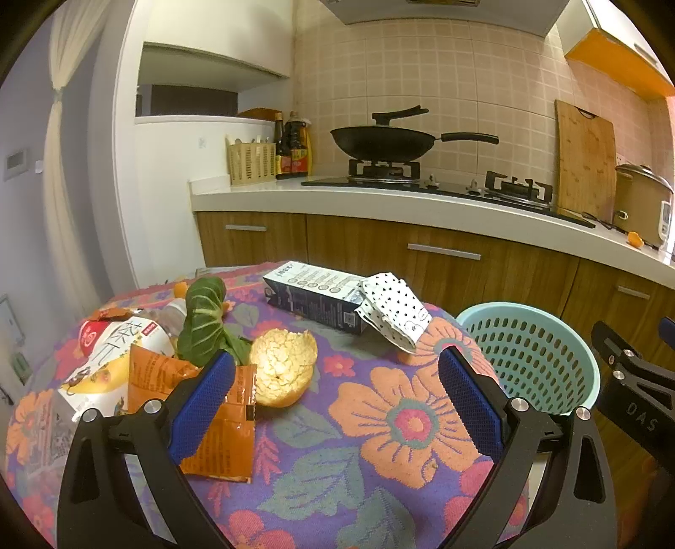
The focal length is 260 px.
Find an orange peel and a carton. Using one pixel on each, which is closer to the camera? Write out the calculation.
Orange peel: pixel (284, 368), depth ≈ 19.0 cm
Carton: pixel (314, 298), depth ≈ 27.5 cm
Compare the depths: 19.0 < 27.5
Answer: orange peel
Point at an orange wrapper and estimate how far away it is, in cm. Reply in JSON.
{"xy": [224, 418], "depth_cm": 12.8}
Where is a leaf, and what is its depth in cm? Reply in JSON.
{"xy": [203, 321], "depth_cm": 17.1}
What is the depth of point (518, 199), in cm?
53.5
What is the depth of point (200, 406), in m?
0.075
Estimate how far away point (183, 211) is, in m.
0.658
